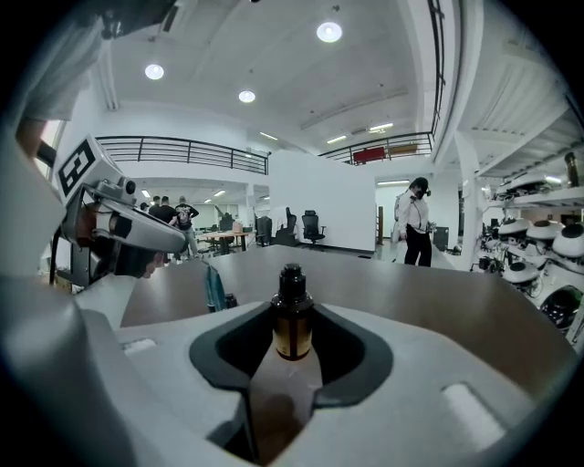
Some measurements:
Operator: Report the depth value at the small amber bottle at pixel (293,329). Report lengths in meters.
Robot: 0.089 meters
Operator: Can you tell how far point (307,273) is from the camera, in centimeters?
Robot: 46.0 centimeters
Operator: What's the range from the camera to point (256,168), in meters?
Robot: 4.987 meters
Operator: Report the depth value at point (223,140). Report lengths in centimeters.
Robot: 408.3 centimeters
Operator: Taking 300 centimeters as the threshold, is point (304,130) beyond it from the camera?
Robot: Yes
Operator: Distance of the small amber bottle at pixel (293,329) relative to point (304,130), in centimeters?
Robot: 850.6 centimeters
